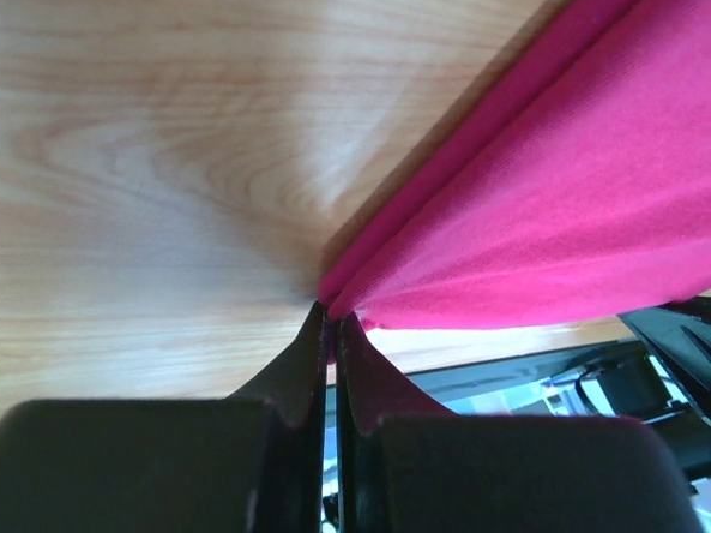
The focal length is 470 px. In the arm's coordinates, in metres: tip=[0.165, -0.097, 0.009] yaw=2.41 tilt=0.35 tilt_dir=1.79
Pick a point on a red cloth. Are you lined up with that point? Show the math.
Red cloth: pixel (560, 209)
Where the gripper would land: (327, 298)
Gap right in the picture ≈ 0.060 m
Gap up in the picture ≈ 0.041 m
Picture right, in the arm's axes = (cos(yaw), sin(yaw)) = (cos(2.41), sin(2.41)) = (-0.744, 0.668)
Picture up, in the arm's axes = (-sin(yaw), cos(yaw)) = (-0.668, -0.744)
Move = gap right × picture right + gap up × picture up = 0.060 × (-0.744, 0.668) + 0.041 × (-0.668, -0.744) = (-0.072, 0.010) m
New position = tip + move = (0.165, -0.097) + (-0.072, 0.010) = (0.093, -0.087) m
Length of the move = √((-0.072)² + 0.010²) = 0.073 m
Lined up (within 0.02 m)? 0.073 ≥ 0.02, so no
